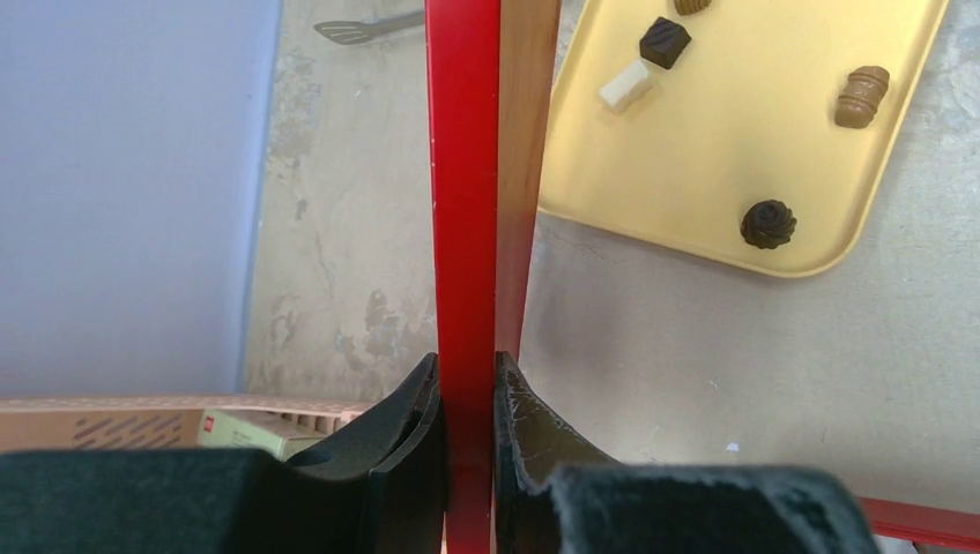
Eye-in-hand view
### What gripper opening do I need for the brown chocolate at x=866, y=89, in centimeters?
2.0 centimeters

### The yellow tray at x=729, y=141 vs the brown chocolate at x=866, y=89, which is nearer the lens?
the brown chocolate

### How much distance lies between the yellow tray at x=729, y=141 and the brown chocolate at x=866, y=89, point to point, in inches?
2.9 inches

